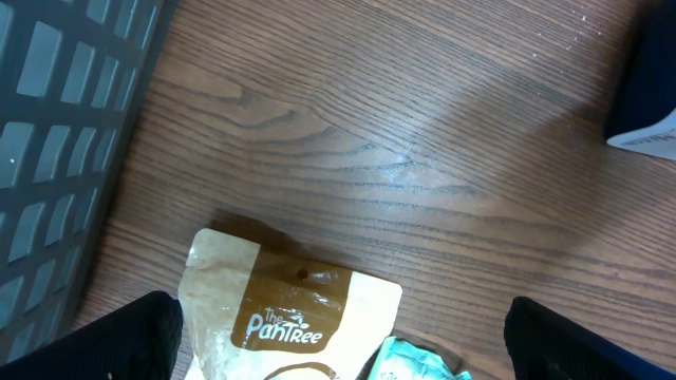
Using the gripper's own axes, the move from the fingertips to the Pantree pouch at 289,316 is 0.032 metres to the left, 0.103 metres down and 0.097 metres forward.
